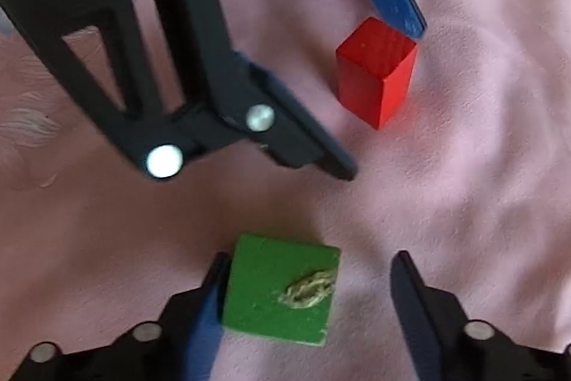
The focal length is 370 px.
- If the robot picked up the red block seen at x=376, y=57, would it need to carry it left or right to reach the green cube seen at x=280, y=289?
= left
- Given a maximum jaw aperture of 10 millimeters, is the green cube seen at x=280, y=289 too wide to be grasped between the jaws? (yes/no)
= yes
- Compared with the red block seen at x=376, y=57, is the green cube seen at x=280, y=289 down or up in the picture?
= down
